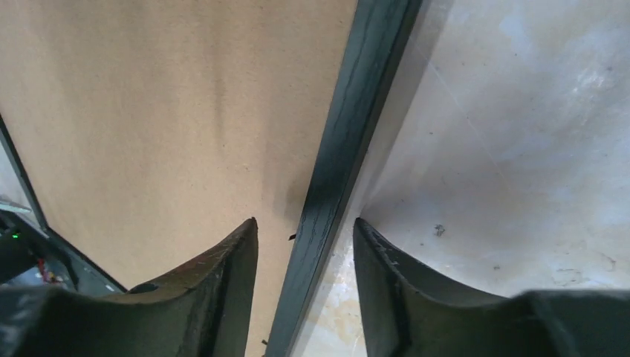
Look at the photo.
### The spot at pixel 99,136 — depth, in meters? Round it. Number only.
0.23

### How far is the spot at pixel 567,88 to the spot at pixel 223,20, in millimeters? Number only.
117

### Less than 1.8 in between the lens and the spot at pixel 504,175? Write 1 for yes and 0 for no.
0

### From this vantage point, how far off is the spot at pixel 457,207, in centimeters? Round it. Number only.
12

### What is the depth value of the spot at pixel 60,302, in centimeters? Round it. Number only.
3

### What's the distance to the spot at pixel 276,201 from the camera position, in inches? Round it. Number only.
6

